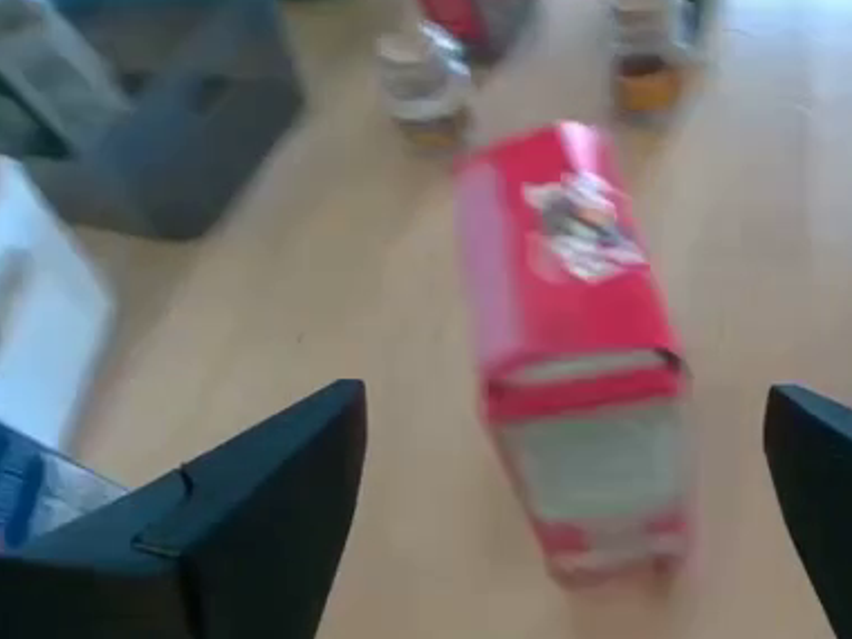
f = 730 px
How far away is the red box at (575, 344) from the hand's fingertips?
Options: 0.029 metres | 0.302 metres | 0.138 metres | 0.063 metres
0.029 metres
